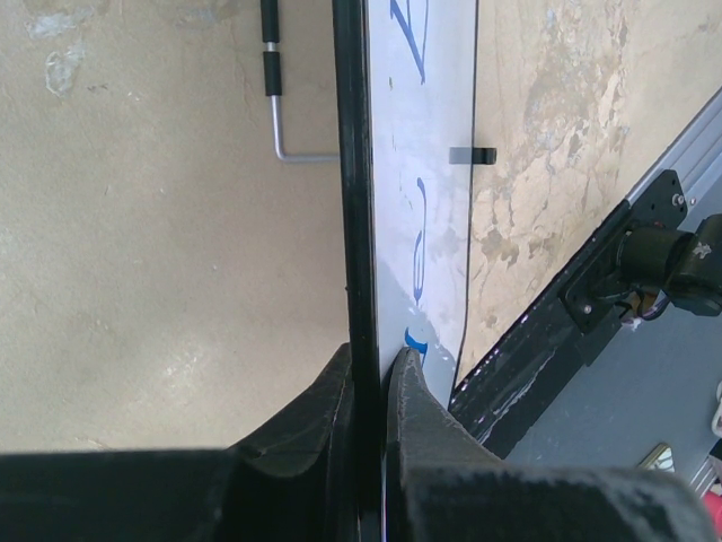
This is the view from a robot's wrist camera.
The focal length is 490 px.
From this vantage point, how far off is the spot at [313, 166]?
339 mm

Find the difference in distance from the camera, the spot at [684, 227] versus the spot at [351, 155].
448 mm

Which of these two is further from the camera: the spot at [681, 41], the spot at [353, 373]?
the spot at [681, 41]

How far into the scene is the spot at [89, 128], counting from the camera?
280 mm

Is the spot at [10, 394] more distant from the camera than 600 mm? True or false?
false

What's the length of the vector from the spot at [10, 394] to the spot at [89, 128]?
160 mm

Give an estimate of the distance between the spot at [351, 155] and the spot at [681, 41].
551 mm

